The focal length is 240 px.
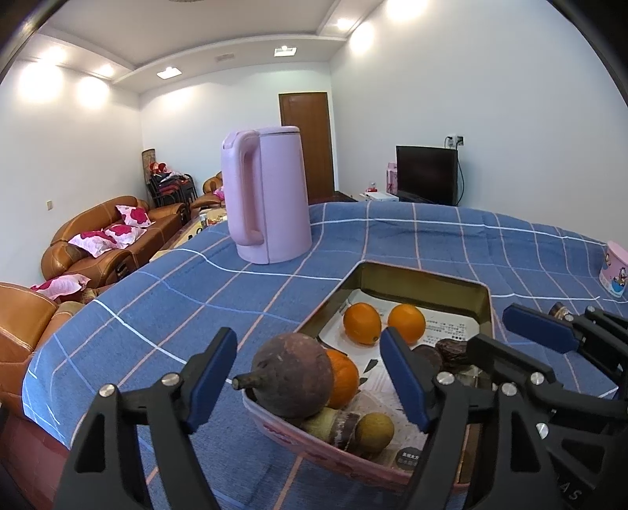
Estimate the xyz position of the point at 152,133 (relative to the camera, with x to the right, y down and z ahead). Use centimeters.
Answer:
(-278.8, -244.4, 316.5)

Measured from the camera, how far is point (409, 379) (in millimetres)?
75

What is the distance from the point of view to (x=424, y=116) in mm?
1560

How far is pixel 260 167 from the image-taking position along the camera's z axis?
31.7 cm

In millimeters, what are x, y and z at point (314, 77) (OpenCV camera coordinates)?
(127, -3430, 3322)

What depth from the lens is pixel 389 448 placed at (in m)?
0.119

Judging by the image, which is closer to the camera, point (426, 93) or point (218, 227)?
point (218, 227)

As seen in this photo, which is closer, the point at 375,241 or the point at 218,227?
the point at 375,241

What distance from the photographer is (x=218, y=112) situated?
3.303 m

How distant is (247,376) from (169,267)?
0.300m

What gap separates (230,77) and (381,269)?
15.085ft

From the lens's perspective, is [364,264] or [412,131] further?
[412,131]

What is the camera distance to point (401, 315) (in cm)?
20.1

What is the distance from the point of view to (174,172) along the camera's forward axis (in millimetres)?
3267

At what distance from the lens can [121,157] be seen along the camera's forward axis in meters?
2.583

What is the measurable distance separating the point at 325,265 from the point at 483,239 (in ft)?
0.964

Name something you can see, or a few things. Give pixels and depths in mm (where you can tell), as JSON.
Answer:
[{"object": "small yellow-green fruit", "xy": [374, 432], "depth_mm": 115}, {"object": "pink cup", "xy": [614, 275]}, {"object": "pink tin tray", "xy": [485, 292], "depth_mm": 192}, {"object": "big brown round fruit", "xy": [293, 381], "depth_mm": 106}, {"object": "pink kettle", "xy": [269, 196], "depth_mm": 339}]

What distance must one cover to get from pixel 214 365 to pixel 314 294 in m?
0.211
